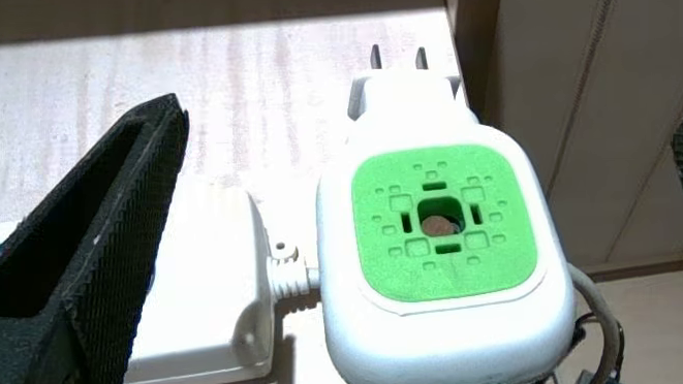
- which is deeper the surface at (649, 304) or the surface at (496, 317)
- the surface at (649, 304)
- How far back from the lens is the white power strip at (209, 284)?
- 21.2 cm
- I need to know which of the surface at (148, 75) and the surface at (35, 232) is farther from the camera.
- the surface at (148, 75)
- If I'm looking through this camera, how far away is the surface at (446, 280)?
- 14.2 cm
- Is it the surface at (652, 298) or the surface at (113, 278) that's closer to the camera?
- the surface at (113, 278)
- how far the surface at (652, 298) from the surface at (496, 317)
- 105.2 cm
